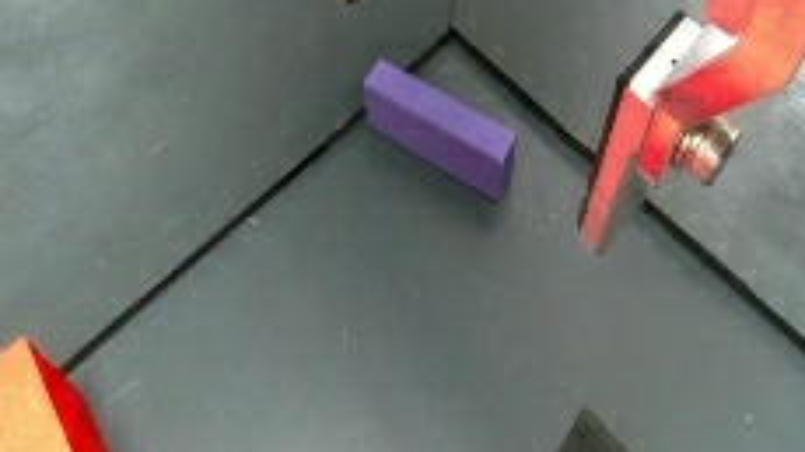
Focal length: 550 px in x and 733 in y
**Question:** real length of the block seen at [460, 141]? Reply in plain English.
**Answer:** close to 10.1 cm

